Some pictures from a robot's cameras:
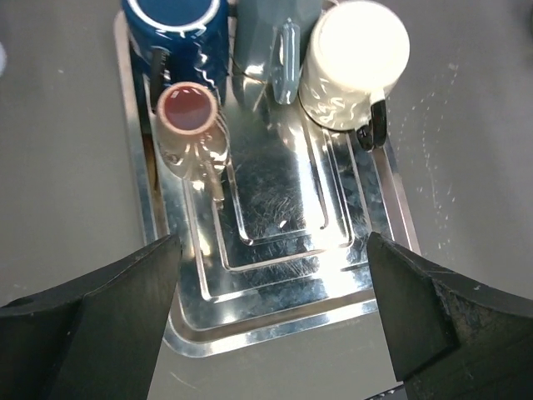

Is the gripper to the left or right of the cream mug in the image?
Left
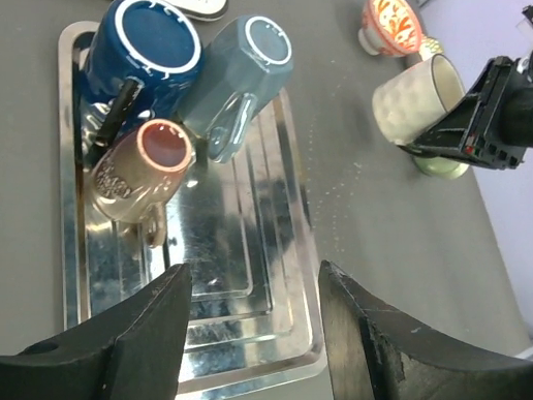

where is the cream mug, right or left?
Left
